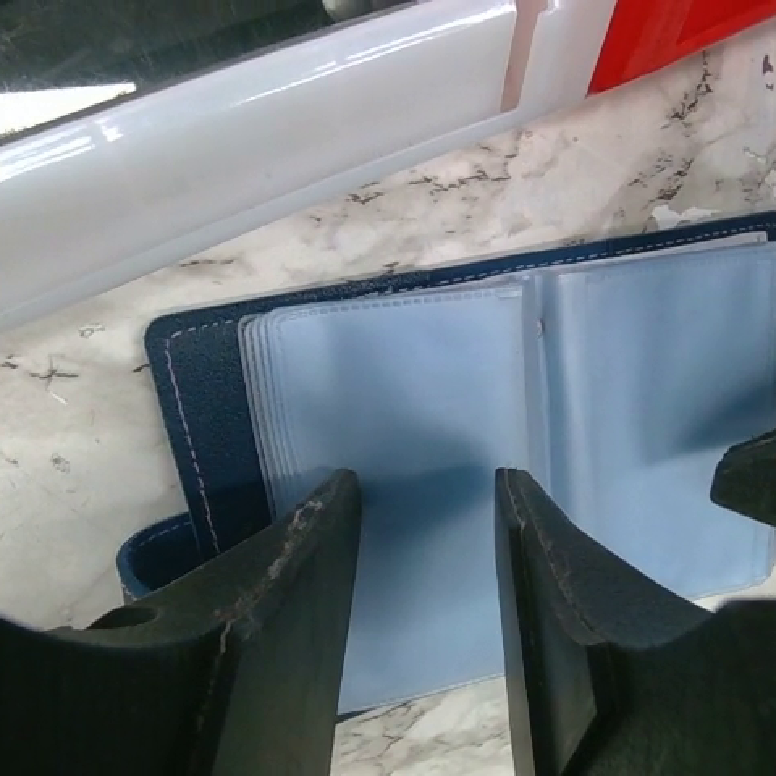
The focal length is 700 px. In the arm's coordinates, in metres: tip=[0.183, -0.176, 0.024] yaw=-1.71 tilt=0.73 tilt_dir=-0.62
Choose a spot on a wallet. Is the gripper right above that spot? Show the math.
Wallet: at (574, 362)
Going straight down, the gripper lands at: (417, 472)
Offset right in the image ≈ 0.038 m
Offset up in the image ≈ 0.023 m
Image right, in the arm's axes = (cos(yaw), sin(yaw)) = (cos(-1.71), sin(-1.71)) = (-0.139, -0.990)
Image up, in the arm's axes = (-sin(yaw), cos(yaw)) = (0.990, -0.139)
Move = offset right * image right + offset up * image up = 0.038 * (-0.139, -0.990) + 0.023 * (0.990, -0.139) = (0.017, -0.041) m
Goal = tip + move = (0.183, -0.176) + (0.017, -0.041) = (0.200, -0.217) m
Distance to move = sqrt(0.017^2 + (-0.041)^2) = 0.044 m
Lined up (within 0.02 m)? 0.044 >= 0.02, so no
